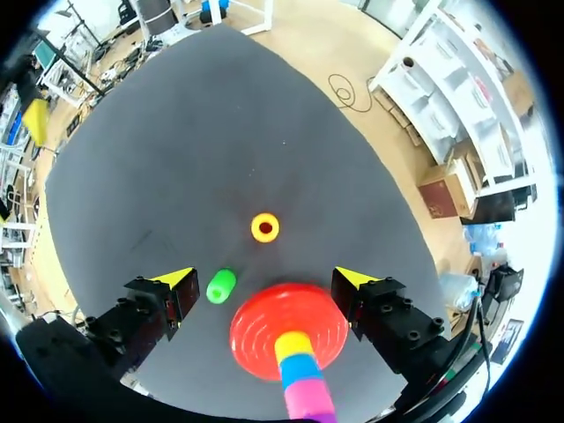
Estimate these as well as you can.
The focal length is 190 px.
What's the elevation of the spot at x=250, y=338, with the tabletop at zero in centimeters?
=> 2.4 cm
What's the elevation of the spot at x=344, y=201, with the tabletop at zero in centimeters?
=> 0.0 cm
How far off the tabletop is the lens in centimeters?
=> 24.3 cm
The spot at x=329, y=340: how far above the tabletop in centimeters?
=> 2.5 cm
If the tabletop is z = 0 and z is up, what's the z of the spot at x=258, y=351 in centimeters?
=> 2.6 cm
